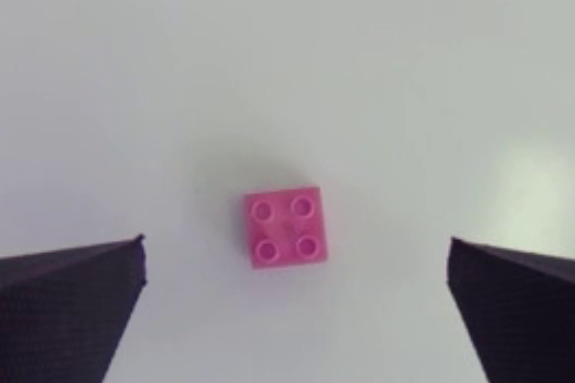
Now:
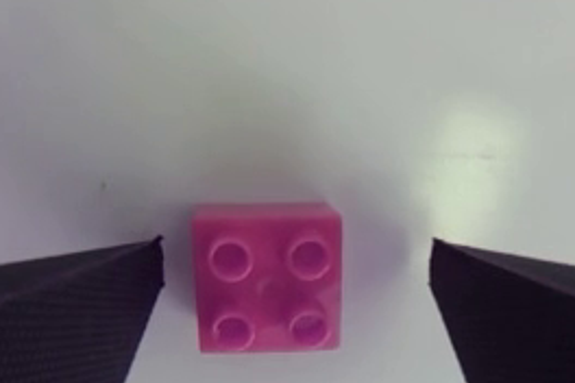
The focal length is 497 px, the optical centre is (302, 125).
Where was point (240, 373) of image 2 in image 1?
[282, 296]
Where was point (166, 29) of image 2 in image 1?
[225, 105]
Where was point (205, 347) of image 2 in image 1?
[255, 264]
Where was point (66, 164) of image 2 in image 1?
[176, 182]
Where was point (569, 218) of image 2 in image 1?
[482, 186]
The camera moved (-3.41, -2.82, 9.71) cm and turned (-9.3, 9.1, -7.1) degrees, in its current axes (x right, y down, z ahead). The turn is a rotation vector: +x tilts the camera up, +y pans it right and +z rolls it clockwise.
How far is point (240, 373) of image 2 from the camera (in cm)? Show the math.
Same point in image 1: (282, 296)
Lens distortion: too large to triangulate
Depth by eye: about 11.9 cm
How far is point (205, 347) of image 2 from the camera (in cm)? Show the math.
Same point in image 1: (255, 264)
Lens distortion: too large to triangulate
Depth by eye: about 9.8 cm
